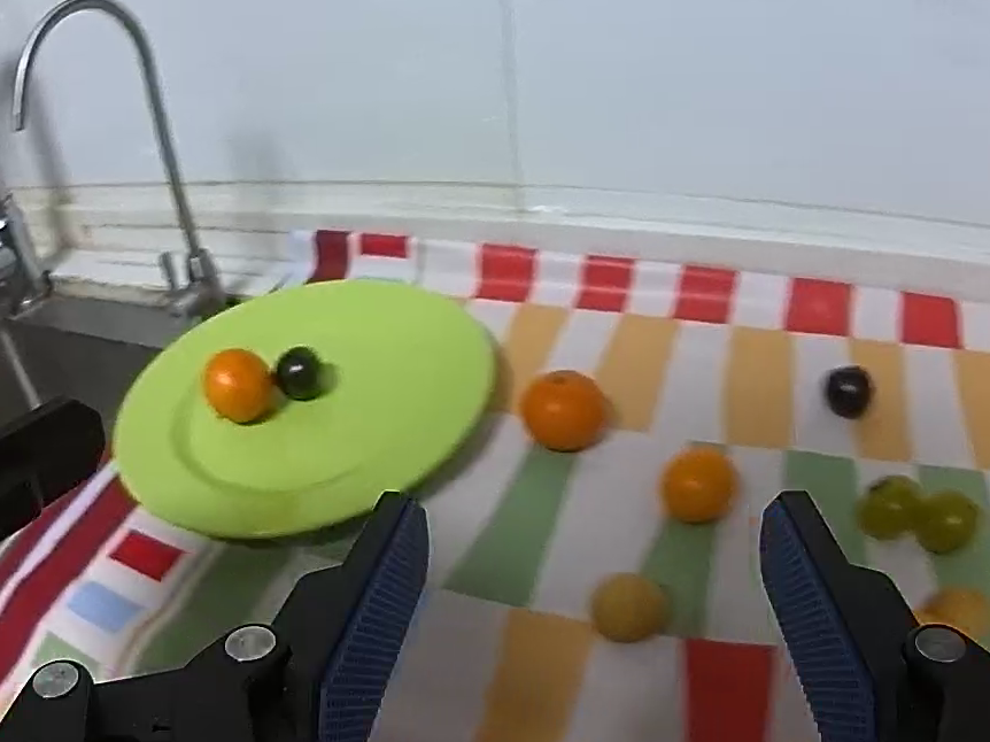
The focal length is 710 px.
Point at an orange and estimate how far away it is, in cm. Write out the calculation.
Location: (561, 408)
Edge pixels: (519, 410), (606, 410)
Size in pixels = 606 − 519 = 87 px
Actual size ≈ 4.2 cm
Distance from the camera = focal length × actual size ÷ size in pixels = 710 × 4.2 ÷ 87 = 34.3 cm
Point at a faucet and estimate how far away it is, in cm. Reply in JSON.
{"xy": [196, 294], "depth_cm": 44.6}
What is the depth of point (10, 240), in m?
0.490
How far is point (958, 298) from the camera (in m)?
0.426
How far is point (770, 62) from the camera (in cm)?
39.6
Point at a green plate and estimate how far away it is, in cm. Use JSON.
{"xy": [408, 361], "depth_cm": 39.6}
